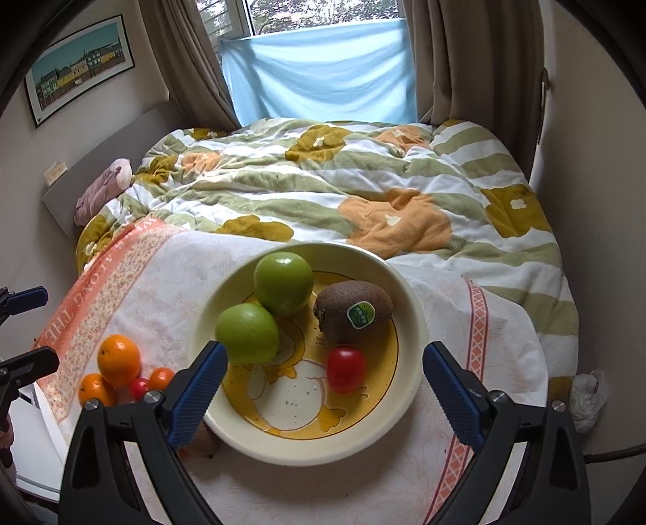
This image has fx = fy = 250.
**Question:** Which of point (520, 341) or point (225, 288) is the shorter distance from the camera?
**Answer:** point (520, 341)

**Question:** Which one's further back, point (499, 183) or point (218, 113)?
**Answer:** point (218, 113)

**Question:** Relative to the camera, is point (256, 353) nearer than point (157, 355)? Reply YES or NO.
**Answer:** YES

